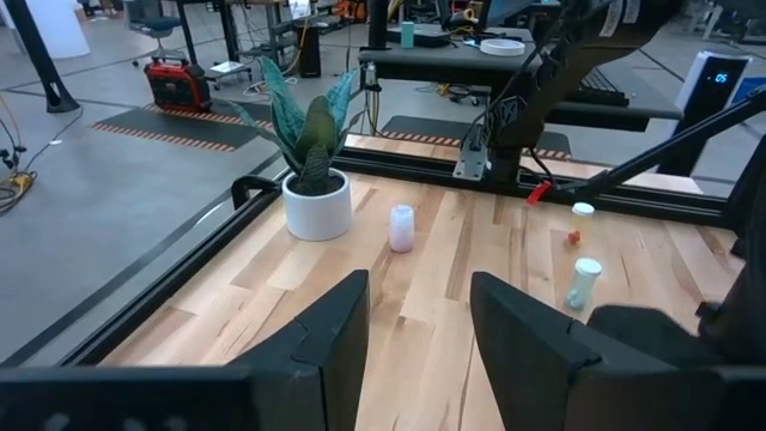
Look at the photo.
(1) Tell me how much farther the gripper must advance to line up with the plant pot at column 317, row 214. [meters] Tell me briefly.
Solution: 0.413 meters ahead.
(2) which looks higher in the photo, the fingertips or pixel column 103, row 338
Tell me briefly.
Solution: The fingertips are higher in the photo.
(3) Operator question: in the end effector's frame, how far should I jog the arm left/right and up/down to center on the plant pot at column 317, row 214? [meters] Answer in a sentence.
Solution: Go 0.107 meters to the left and 0.123 meters down.
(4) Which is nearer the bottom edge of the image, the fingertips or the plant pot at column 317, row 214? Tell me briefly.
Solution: The fingertips are nearer the bottom of the image than the plant pot at column 317, row 214.
